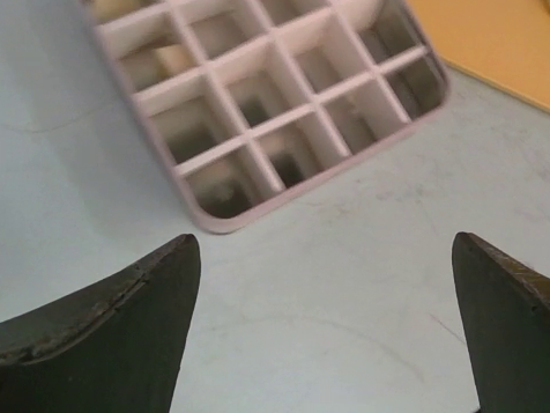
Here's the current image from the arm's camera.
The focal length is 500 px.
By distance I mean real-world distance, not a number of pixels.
est. distance the spot at pixel x=283, y=226 to the spot at pixel x=387, y=54: 14.9 cm.
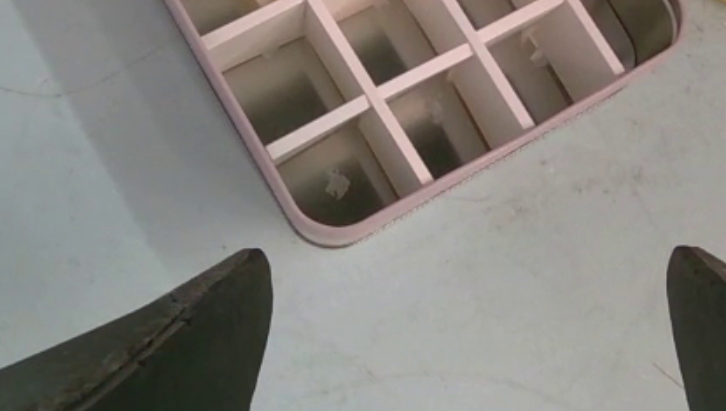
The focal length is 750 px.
est. distance the spot at pixel x=641, y=294 to the spot at pixel x=172, y=105: 22.3 cm.
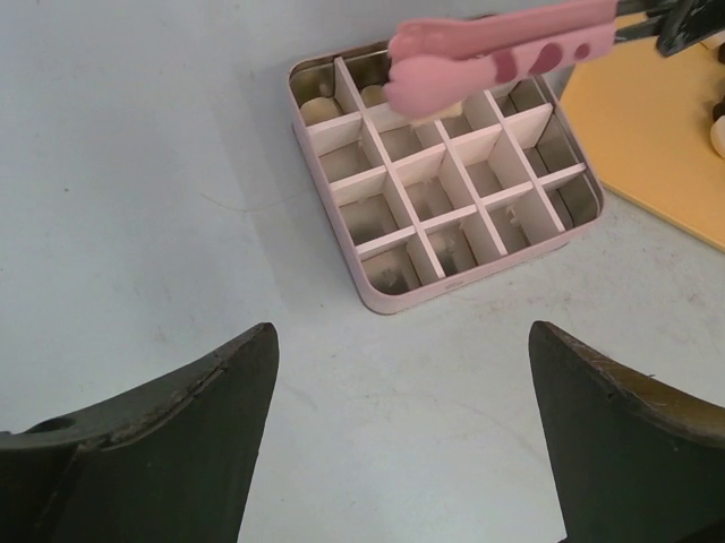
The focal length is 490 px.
est. distance the spot at pixel x=256, y=37 to the spot at pixel x=218, y=135: 9.5 cm.
